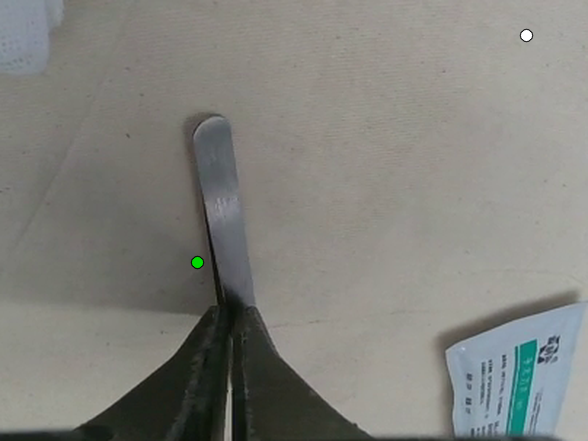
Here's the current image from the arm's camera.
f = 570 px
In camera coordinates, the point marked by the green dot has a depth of 0.139 meters.
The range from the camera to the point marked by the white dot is 0.125 meters.
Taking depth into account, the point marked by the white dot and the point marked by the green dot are 0.091 meters apart.
